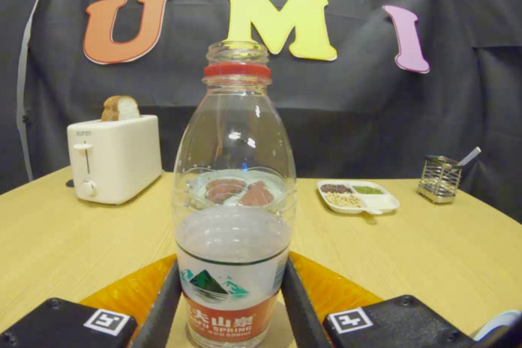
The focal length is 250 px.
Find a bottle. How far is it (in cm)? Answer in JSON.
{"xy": [234, 174], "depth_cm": 9.9}
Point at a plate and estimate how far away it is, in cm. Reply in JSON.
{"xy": [381, 204], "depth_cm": 38.8}
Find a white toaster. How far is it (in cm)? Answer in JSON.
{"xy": [114, 145], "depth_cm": 37.6}
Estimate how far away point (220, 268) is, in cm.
10.0
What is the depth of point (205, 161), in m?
0.10
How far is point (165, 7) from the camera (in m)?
0.58
